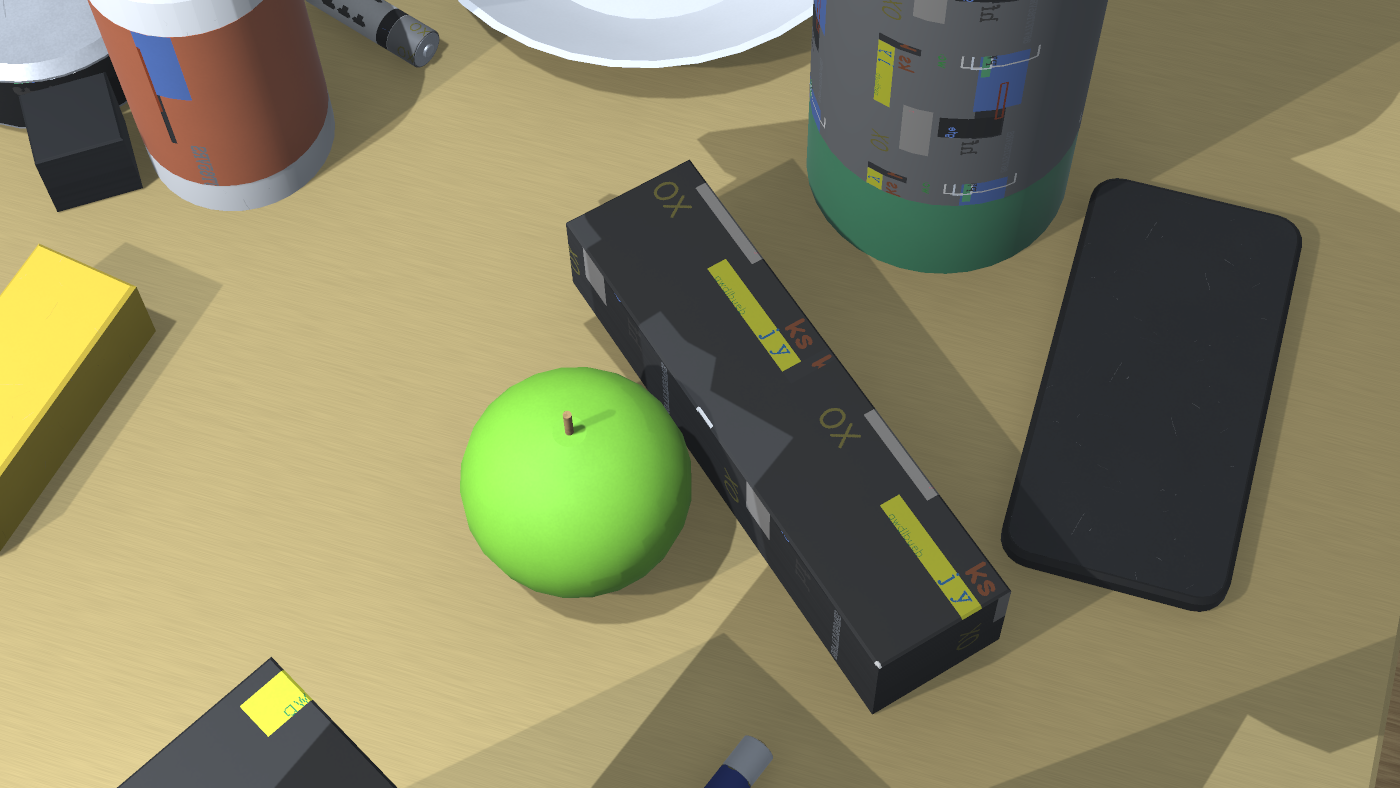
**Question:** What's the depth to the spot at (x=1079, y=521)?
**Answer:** Approx. 692mm

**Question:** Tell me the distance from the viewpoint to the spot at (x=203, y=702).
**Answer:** Approx. 677mm

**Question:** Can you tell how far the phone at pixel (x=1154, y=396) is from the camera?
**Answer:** Approx. 713mm

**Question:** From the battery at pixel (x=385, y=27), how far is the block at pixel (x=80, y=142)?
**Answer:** Approx. 111mm

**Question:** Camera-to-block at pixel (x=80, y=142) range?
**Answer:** Approx. 740mm

